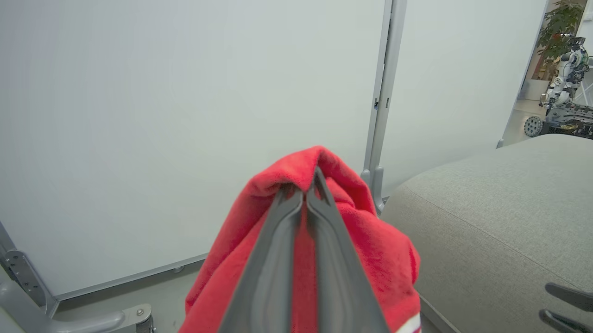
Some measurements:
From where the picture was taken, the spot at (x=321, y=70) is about 62 cm away.
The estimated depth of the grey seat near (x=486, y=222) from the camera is 42 cm.
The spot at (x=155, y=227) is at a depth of 56 cm.
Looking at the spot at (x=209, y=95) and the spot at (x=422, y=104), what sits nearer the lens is the spot at (x=209, y=95).
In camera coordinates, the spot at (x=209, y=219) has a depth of 63 cm.
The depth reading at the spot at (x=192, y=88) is 49 cm.
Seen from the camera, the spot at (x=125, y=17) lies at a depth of 39 cm.
